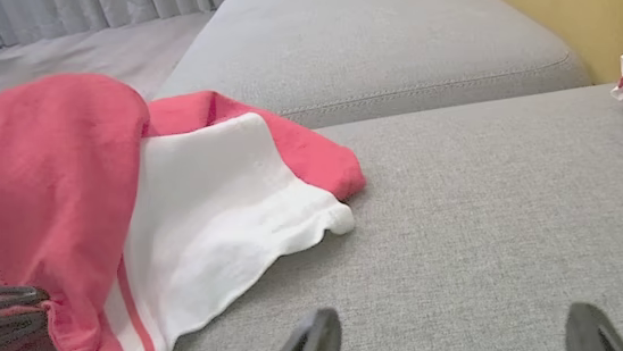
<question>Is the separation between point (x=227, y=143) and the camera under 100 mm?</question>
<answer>no</answer>
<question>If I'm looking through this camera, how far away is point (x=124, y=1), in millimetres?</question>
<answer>3692 mm</answer>
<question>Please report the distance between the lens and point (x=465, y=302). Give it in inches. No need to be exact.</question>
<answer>9 in</answer>
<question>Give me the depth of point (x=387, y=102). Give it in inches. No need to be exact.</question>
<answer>25 in</answer>
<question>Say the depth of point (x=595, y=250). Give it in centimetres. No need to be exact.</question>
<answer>23 cm</answer>
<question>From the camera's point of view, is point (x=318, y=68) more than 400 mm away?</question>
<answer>yes</answer>
